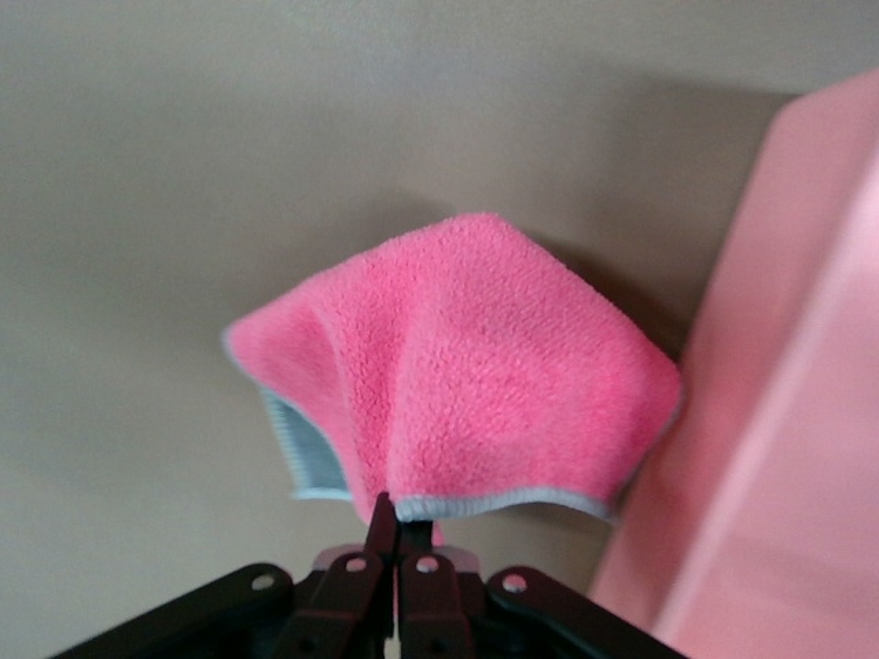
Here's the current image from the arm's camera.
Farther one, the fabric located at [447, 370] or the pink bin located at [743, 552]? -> The pink bin
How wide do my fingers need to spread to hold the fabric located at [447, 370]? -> 0.093 m
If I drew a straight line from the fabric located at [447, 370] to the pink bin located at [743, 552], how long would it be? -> 0.197 m
